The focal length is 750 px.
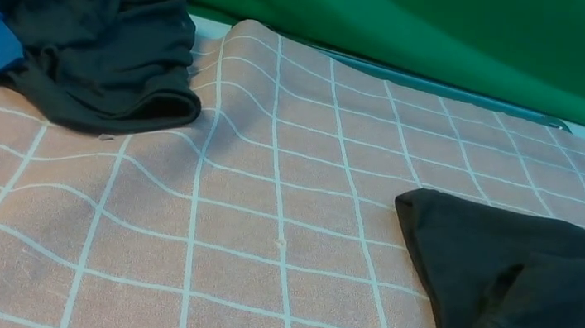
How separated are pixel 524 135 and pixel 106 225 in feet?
1.297

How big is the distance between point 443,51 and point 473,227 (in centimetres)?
26.1

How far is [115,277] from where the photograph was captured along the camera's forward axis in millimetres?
321

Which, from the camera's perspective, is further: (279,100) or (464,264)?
(279,100)

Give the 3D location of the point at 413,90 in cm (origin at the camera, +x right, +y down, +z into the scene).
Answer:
(9.9, -6.0, 63.5)

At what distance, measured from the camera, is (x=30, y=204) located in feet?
1.120

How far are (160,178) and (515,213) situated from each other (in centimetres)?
21.7

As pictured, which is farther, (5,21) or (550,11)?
(550,11)

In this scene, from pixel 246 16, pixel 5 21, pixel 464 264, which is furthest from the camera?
pixel 246 16

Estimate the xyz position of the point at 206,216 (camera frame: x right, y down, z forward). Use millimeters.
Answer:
(-45, 27, 385)

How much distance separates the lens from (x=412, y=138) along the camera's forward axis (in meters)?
0.555

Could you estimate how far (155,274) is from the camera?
33.3 cm

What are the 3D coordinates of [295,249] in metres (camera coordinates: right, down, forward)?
(0.002, 0.045, 0.386)

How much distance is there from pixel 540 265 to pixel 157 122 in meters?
0.222

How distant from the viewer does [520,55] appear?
2.213 feet

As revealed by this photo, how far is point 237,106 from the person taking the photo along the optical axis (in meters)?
0.488

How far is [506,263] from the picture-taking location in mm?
415

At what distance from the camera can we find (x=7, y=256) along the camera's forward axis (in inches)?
12.11

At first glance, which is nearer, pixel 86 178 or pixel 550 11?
pixel 86 178

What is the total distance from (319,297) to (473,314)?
0.077m

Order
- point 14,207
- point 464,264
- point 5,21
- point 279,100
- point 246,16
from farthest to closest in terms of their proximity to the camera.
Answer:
point 246,16 > point 279,100 > point 5,21 > point 464,264 > point 14,207

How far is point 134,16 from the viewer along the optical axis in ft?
1.723

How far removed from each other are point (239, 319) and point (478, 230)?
0.573ft
